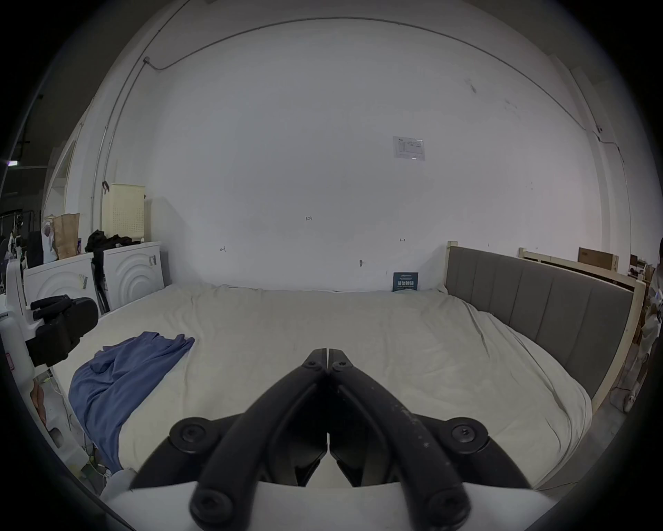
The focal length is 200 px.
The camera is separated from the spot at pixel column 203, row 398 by 327 millimeters.
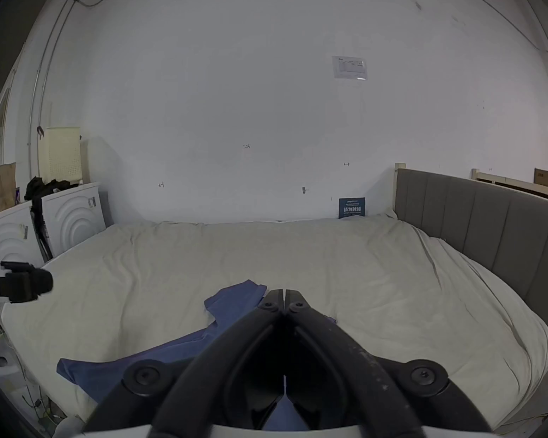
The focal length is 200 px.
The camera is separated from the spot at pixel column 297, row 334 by 77 millimeters.
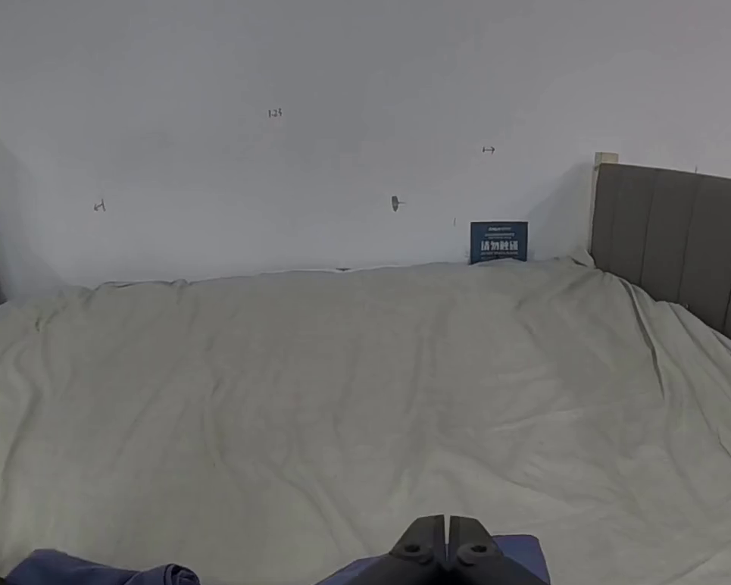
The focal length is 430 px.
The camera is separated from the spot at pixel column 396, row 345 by 694 millimeters.
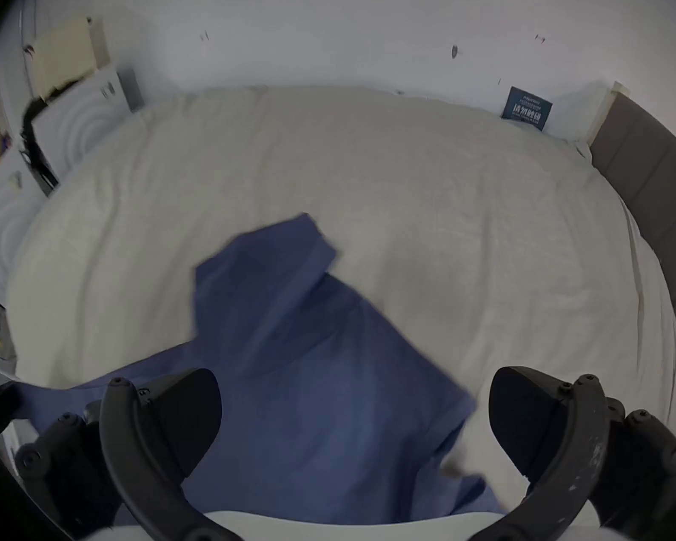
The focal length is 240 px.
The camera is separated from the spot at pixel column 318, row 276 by 269 millimeters.
